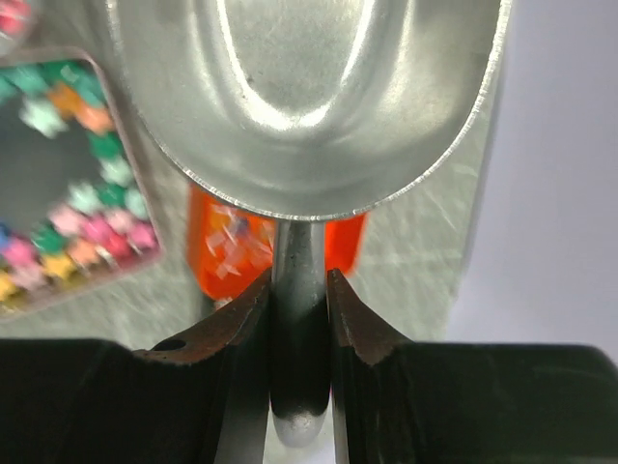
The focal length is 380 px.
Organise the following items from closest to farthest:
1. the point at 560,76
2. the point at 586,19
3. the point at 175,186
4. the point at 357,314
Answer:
the point at 357,314 < the point at 175,186 < the point at 586,19 < the point at 560,76

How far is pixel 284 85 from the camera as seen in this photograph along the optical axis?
0.376ft

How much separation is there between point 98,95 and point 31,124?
0.051 metres

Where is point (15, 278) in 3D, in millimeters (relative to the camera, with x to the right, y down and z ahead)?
(-245, 40, 306)

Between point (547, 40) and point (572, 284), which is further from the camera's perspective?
point (572, 284)

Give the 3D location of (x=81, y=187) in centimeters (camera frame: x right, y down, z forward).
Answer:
(-19.6, -3.6, 31.3)

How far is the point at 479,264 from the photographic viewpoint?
2.224ft

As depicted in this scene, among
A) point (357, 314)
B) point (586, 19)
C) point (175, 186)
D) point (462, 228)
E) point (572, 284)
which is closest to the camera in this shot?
point (357, 314)

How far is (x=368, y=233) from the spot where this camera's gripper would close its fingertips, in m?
0.382

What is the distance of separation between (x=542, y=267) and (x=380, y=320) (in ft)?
1.908

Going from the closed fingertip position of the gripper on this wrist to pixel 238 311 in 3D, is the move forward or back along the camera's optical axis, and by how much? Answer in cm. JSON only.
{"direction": "back", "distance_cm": 5.1}

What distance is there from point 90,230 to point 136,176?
0.197ft

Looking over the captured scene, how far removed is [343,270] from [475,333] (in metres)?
0.402

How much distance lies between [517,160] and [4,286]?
0.632 metres

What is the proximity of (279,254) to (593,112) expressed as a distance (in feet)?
1.676

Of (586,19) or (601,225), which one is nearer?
(586,19)

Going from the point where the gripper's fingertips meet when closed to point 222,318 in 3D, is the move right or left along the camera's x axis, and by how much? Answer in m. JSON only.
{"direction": "left", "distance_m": 0.018}

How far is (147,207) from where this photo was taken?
336mm

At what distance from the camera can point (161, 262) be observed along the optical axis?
0.385m

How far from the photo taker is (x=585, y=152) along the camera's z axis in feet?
1.569

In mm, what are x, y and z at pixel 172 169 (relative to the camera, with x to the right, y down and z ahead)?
(-134, -56, 352)

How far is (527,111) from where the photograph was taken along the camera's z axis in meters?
0.532

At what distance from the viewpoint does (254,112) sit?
114mm

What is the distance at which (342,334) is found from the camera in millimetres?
84

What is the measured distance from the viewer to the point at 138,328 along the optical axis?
1.317 ft

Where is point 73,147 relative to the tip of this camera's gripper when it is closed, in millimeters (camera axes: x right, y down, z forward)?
(-187, -84, 148)

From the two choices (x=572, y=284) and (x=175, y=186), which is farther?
(x=572, y=284)
